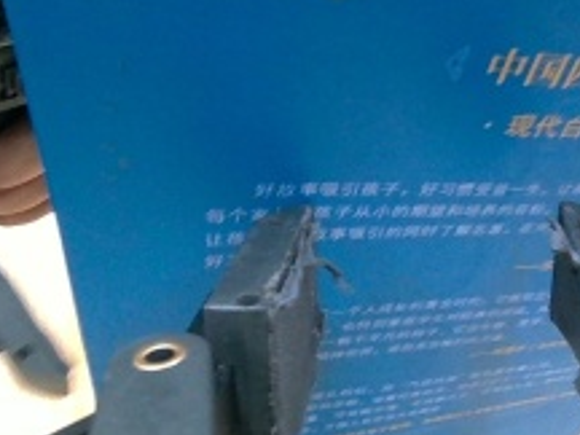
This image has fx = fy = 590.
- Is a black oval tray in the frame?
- no
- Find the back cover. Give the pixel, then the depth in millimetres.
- (422, 57), 98 millimetres
